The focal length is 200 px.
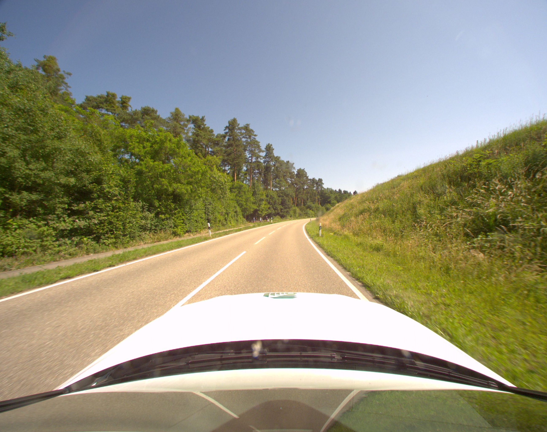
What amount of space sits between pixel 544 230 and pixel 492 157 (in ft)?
22.0

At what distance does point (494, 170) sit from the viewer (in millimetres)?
7917

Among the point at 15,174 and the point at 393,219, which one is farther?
the point at 393,219

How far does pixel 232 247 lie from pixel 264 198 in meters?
48.7

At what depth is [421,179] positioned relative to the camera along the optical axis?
1276 cm

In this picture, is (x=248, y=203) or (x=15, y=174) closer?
(x=15, y=174)

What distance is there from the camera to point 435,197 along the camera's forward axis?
10089 mm

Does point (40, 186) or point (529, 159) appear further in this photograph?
point (40, 186)

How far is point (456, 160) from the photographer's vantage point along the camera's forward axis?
1136 centimetres

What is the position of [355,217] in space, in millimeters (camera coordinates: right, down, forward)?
(6321, 236, 16480)

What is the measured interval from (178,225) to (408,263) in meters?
16.8

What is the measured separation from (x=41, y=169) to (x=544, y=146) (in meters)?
18.4

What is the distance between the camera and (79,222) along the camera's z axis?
35.5ft

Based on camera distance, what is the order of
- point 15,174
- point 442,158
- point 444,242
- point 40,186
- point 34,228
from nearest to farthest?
1. point 444,242
2. point 15,174
3. point 34,228
4. point 40,186
5. point 442,158

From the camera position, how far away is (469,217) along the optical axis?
7.11m

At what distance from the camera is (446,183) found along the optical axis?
1072cm

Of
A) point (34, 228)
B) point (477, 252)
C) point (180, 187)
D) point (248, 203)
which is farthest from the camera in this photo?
point (248, 203)

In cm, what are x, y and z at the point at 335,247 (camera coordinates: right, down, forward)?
(261, 142, 914)

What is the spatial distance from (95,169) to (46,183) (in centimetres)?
206

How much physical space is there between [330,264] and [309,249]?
293cm

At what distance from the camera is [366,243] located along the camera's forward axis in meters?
9.34

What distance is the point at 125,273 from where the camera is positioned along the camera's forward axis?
545 cm

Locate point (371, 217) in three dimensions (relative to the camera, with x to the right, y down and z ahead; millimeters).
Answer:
(6366, 198, 13861)
